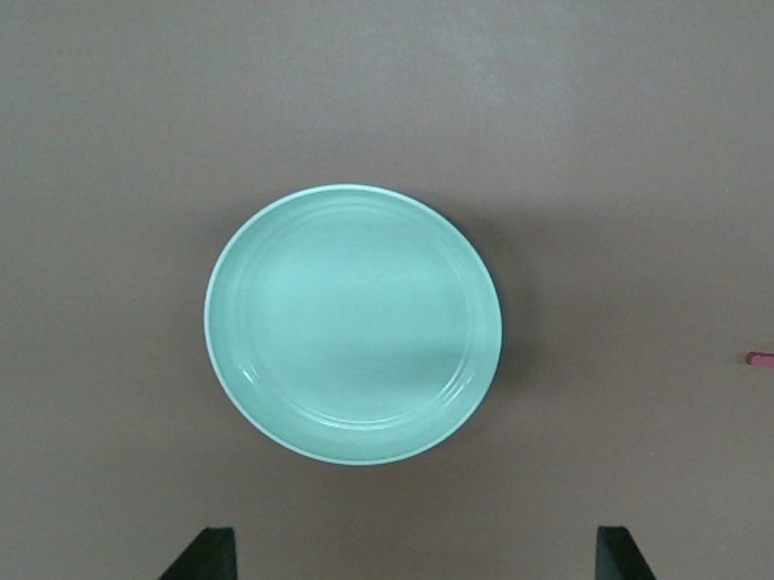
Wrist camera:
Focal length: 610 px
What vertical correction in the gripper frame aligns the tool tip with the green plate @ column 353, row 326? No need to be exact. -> It's 3 cm up in the gripper's frame.
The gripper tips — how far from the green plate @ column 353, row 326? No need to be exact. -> About 28 cm from the green plate @ column 353, row 326.
